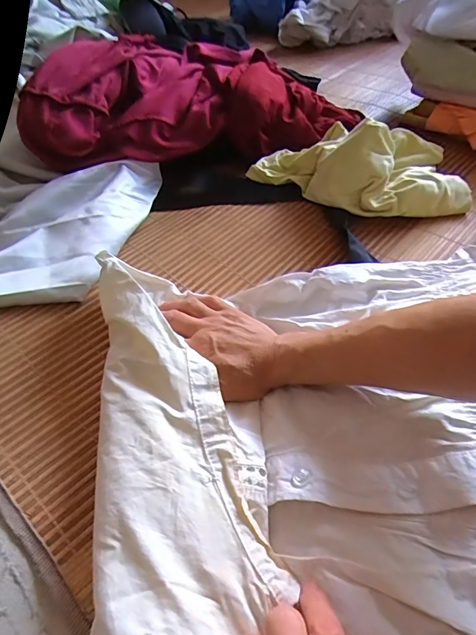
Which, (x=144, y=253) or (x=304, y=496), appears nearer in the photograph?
(x=304, y=496)

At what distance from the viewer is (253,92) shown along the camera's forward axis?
0.544 metres

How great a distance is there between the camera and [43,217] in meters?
0.484

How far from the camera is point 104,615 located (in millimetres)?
231

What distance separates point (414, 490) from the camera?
0.289 metres

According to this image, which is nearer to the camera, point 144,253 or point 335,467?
point 335,467

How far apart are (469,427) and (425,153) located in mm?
389

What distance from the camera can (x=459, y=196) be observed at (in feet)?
1.587

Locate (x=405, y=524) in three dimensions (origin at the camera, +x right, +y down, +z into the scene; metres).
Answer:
(0.113, 0.140, 0.277)

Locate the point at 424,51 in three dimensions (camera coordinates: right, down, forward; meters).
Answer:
(0.278, -0.397, 0.610)

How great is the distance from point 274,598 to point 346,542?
5.7cm

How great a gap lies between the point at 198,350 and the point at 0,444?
0.176 m

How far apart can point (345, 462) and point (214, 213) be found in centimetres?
33.8

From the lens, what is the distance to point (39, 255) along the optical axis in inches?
17.52

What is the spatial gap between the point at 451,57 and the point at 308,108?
22.0 centimetres

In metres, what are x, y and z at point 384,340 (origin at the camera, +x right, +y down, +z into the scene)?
(0.104, 0.016, 0.289)

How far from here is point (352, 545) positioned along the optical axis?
0.869ft

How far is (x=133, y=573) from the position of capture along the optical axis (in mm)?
244

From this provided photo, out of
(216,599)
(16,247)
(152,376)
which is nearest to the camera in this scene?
(216,599)

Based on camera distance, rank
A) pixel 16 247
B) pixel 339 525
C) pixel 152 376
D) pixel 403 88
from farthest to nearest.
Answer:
1. pixel 403 88
2. pixel 16 247
3. pixel 152 376
4. pixel 339 525

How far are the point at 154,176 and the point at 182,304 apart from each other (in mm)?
244

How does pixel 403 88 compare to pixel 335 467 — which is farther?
pixel 403 88

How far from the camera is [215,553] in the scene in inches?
10.03
